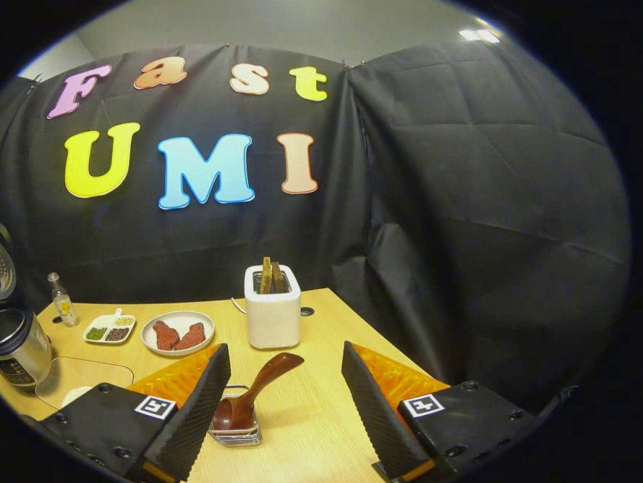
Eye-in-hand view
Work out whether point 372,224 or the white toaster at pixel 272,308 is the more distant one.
point 372,224
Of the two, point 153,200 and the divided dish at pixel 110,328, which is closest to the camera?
divided dish at pixel 110,328
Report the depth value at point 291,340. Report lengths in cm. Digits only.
48.0
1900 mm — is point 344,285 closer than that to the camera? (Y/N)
Y.
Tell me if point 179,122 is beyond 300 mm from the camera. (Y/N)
Y.
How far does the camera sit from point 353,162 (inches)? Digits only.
39.5
